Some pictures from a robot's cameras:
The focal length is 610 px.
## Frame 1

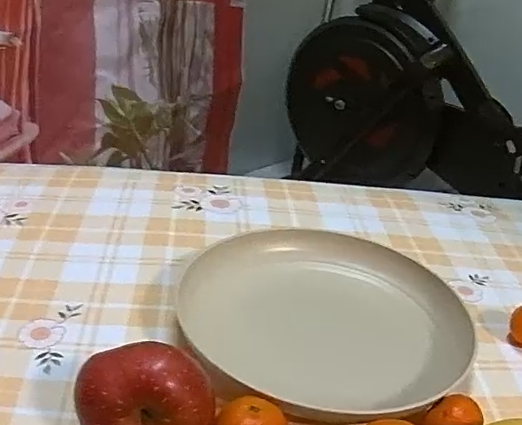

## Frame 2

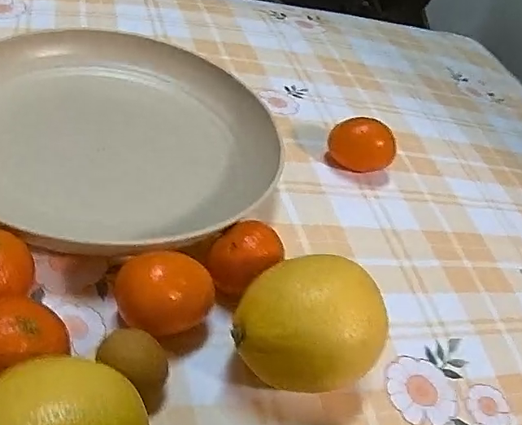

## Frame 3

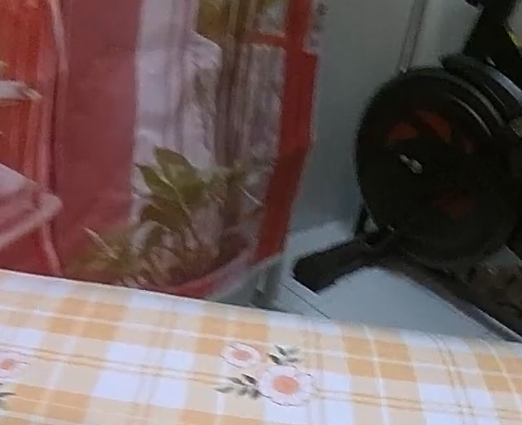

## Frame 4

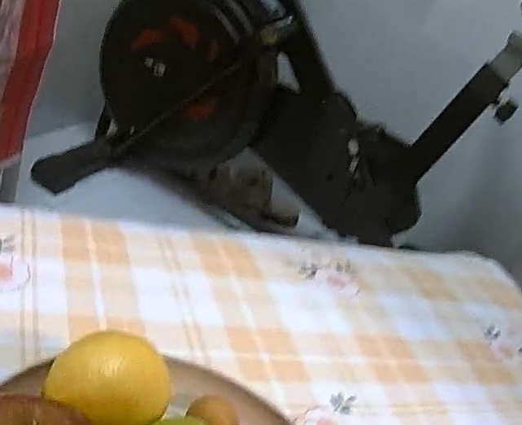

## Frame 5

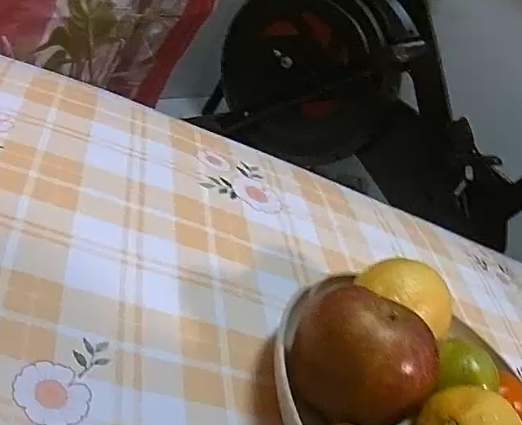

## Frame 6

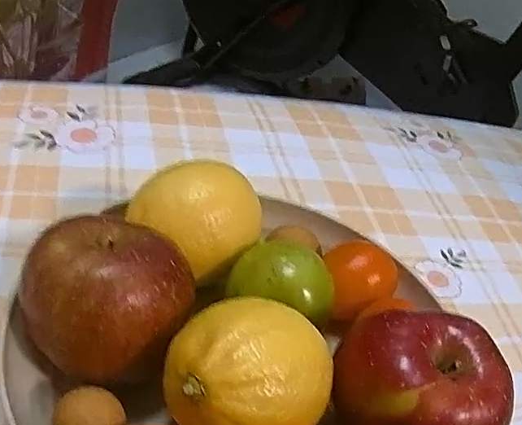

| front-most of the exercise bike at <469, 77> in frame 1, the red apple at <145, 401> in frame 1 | The red apple |
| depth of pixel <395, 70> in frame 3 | 1.609 m |
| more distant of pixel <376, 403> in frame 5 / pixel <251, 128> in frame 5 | Pixel <251, 128> in frame 5 |
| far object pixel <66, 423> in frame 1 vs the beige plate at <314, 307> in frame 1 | The beige plate at <314, 307> in frame 1 |
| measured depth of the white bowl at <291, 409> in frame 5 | 0.231 m |
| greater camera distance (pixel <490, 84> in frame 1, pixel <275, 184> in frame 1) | Pixel <490, 84> in frame 1 |
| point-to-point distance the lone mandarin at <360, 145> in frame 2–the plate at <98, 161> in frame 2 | 0.157 m |
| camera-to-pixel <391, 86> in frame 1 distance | 1.456 m |
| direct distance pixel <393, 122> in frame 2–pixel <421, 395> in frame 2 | 0.243 m |
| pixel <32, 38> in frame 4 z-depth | 0.905 m |
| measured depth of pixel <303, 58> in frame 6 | 1.366 m |
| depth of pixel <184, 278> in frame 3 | 0.901 m |
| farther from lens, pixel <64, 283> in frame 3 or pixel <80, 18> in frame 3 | Pixel <80, 18> in frame 3 |
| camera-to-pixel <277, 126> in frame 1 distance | 1.827 m |
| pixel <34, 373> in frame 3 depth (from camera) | 0.356 m |
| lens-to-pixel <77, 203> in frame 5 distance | 0.310 m |
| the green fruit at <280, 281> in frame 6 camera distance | 0.236 m |
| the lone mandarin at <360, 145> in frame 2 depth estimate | 0.372 m |
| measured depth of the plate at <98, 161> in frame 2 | 0.316 m |
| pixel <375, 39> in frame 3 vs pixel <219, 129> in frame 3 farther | Pixel <375, 39> in frame 3 |
